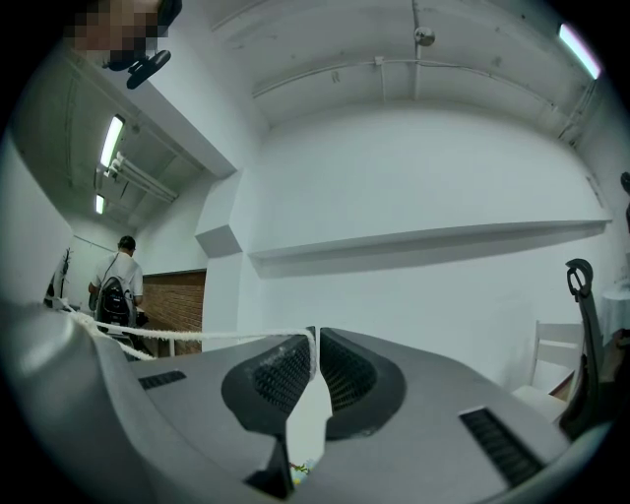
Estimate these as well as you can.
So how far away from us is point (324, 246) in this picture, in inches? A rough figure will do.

Approx. 36 in.

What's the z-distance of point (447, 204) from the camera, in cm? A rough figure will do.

Approx. 70 cm.

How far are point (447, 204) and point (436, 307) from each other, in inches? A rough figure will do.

Approx. 24 in.

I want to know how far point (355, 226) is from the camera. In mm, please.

Approx. 826 mm.

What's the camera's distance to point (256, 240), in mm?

Approx. 1010 mm.

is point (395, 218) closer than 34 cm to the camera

No.

